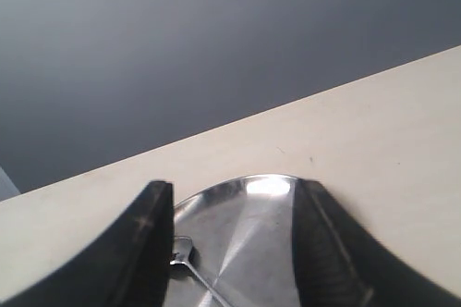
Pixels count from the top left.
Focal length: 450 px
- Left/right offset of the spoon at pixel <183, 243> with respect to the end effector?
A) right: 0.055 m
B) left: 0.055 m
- B
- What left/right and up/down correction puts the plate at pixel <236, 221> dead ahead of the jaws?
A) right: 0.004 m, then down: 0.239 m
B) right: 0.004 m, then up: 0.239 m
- A
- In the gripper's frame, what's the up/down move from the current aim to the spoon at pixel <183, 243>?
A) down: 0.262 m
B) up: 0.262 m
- A
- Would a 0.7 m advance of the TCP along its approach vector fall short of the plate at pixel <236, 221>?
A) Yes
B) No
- B
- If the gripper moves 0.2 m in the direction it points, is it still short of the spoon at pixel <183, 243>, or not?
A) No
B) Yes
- B
